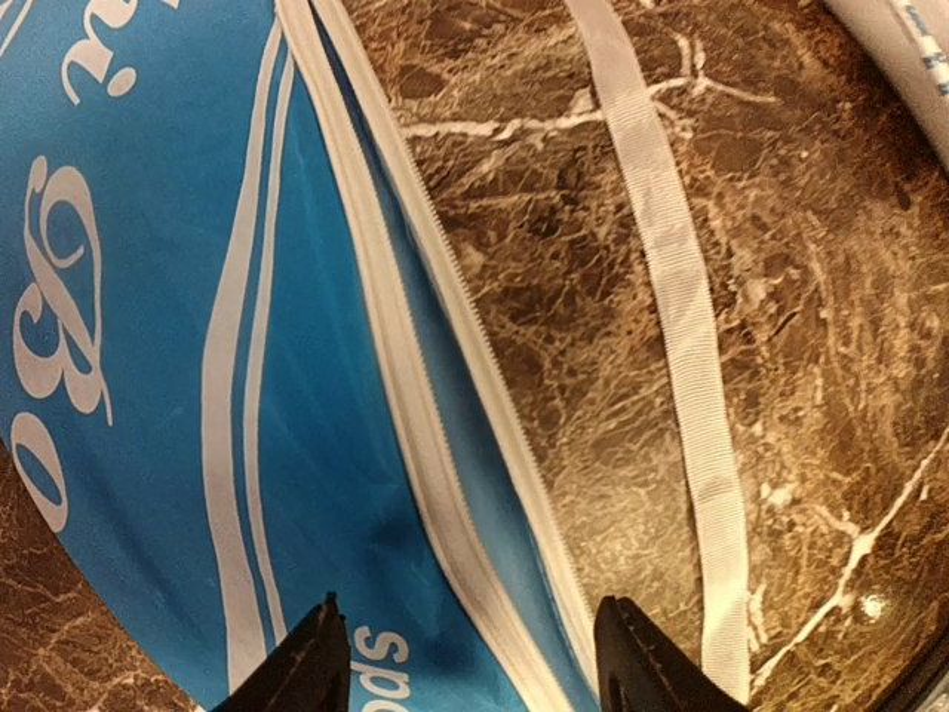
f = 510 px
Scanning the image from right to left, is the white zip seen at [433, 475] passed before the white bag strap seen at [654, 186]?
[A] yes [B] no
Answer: [B]
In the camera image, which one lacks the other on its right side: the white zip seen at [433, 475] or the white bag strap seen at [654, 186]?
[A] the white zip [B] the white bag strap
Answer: [B]
